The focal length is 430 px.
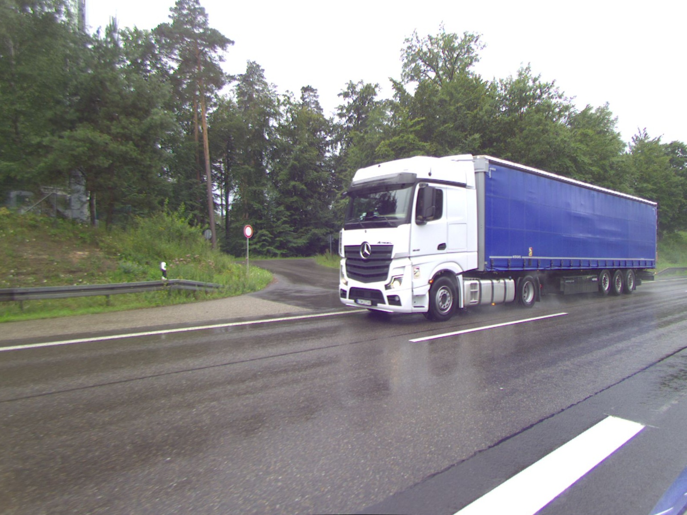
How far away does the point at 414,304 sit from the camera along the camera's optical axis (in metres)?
9.26

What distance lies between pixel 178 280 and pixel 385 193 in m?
7.53

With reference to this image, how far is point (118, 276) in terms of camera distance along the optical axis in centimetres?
1463

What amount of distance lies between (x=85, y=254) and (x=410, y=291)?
11416 millimetres

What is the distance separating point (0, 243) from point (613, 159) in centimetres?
4586

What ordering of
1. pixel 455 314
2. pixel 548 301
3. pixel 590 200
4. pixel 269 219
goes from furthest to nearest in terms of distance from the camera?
pixel 269 219 → pixel 590 200 → pixel 548 301 → pixel 455 314

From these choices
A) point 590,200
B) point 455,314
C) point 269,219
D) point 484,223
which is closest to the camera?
point 455,314

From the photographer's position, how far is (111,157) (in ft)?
48.4

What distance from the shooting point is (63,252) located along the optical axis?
46.1 feet

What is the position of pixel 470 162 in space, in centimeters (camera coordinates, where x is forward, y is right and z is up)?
(1043, 316, 227)

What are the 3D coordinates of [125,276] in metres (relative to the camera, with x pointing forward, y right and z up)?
(14.77, -7.38, -0.62)

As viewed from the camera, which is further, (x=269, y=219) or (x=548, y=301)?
(x=269, y=219)

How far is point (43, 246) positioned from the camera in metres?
13.8

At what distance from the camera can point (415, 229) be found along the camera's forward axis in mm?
9233

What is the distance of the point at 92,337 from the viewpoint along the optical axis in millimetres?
7921

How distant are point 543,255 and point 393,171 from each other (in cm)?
567

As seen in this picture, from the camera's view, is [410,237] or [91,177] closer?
[410,237]

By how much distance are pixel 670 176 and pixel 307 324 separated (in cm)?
5483

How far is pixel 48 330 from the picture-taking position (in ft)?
28.7

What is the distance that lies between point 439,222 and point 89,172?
14289mm

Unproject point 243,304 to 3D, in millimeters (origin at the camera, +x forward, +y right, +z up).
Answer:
(13280, -3059, -1373)

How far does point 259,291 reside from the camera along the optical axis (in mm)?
16655
